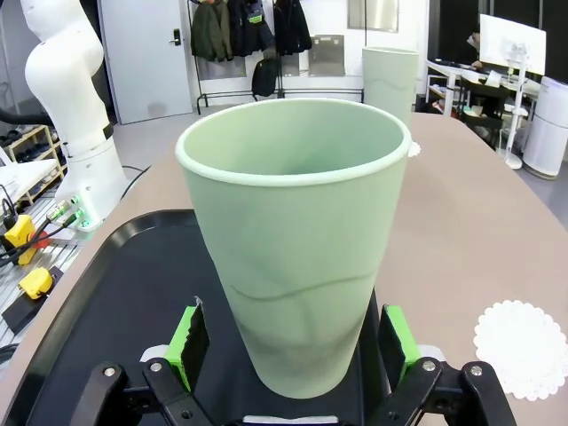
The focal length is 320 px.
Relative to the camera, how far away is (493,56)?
6.536 ft

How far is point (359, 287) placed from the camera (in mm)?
120

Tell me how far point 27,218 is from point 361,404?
0.690 metres

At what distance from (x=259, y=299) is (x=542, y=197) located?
2.686 m

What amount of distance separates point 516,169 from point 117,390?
3.060 m

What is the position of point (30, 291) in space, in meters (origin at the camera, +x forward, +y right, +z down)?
(0.411, -0.426, 0.112)

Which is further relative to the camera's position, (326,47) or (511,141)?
(326,47)

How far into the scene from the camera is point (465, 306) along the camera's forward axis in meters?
0.234

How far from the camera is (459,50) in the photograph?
10.826 feet

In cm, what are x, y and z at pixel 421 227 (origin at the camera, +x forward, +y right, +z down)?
(32.3, 14.4, 0.4)

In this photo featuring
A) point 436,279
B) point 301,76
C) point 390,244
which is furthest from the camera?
point 301,76

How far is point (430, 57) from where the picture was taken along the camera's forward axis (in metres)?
3.431

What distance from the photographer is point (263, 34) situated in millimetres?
3144

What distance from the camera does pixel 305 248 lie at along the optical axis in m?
0.095

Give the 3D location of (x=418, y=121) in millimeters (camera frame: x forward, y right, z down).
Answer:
(608, 276, -214)

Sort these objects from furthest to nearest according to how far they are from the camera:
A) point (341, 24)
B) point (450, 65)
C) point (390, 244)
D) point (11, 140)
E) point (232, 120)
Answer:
point (341, 24)
point (450, 65)
point (11, 140)
point (390, 244)
point (232, 120)

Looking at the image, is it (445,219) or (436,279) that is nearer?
(436,279)

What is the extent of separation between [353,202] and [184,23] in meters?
4.103

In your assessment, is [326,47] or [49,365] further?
[326,47]

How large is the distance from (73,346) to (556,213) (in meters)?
2.614

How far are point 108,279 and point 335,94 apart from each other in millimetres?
3939

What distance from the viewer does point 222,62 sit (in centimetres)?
362.0

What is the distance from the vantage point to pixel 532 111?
2.183 meters
